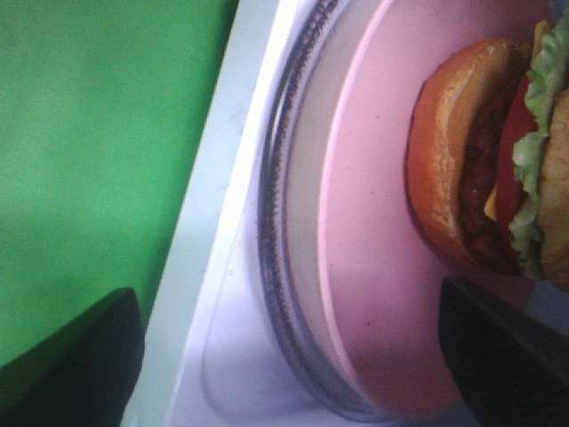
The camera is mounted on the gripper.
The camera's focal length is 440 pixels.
Question: Depth to the pink plate at (373,231), please. I need it in m.
Answer: 0.199 metres.

Question: Depth to point (492,65), please. I need it in m.
Answer: 0.193 metres.

Question: Depth to the burger at (471,170), please. I need it in m.
Answer: 0.188 metres.

Question: Depth to point (159,238), please. I need it in m.
Answer: 0.192 metres.

